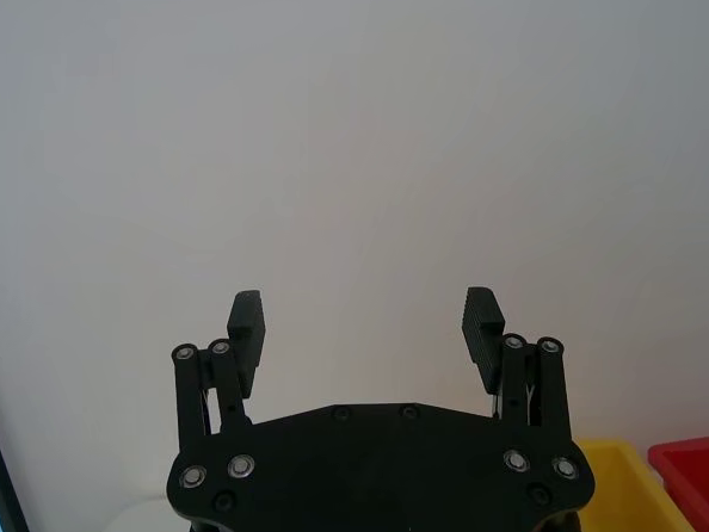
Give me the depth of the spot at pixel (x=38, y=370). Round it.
Depth: 19 in.
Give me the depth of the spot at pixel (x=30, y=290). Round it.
Depth: 18 in.
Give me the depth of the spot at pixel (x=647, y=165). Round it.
Depth: 16 in.
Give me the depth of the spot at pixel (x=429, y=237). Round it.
Depth: 17 in.
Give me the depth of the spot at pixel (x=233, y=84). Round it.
Depth: 15 in.
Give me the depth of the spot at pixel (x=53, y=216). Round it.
Depth: 17 in.
